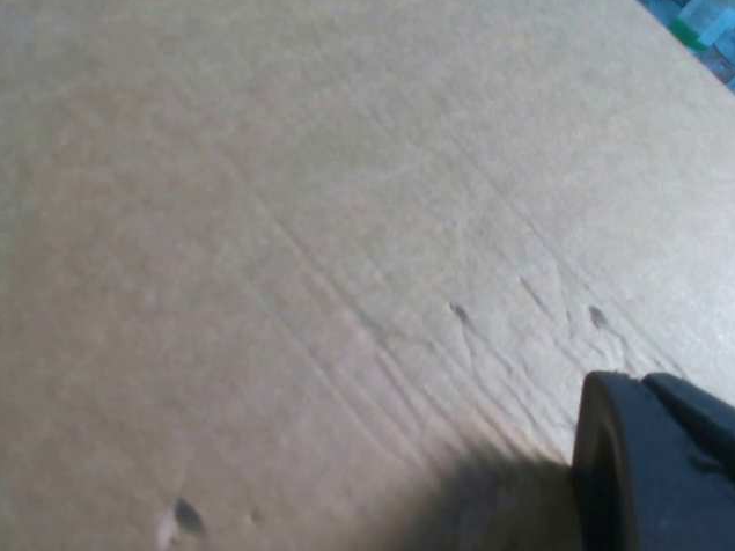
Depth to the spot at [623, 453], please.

about 92 mm

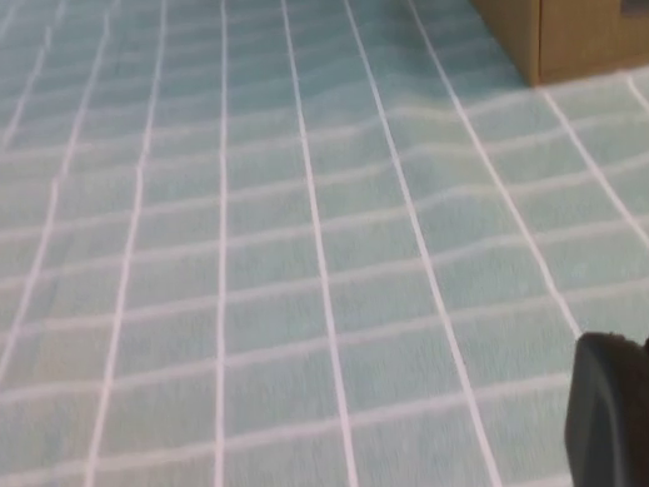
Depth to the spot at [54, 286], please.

about 357 mm

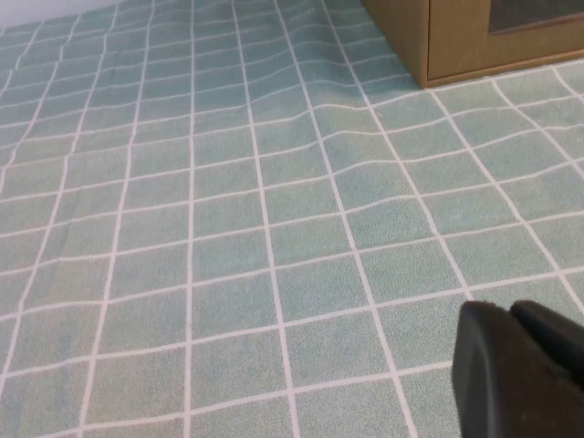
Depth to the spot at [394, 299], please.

about 269 mm

